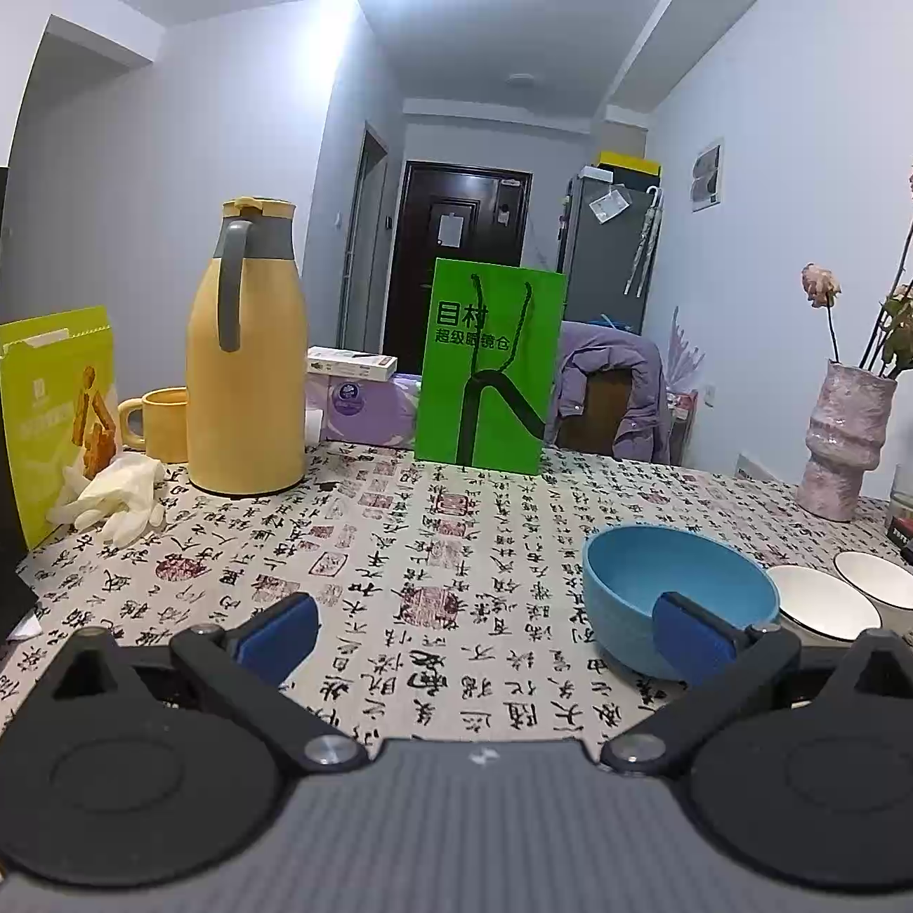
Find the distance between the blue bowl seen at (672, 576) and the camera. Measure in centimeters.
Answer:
41.4
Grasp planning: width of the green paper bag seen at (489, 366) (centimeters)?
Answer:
17.4
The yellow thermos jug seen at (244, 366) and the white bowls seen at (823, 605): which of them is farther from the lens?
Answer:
yellow thermos jug
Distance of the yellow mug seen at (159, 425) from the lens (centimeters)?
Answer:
56.4
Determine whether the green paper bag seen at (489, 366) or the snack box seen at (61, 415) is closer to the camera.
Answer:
snack box
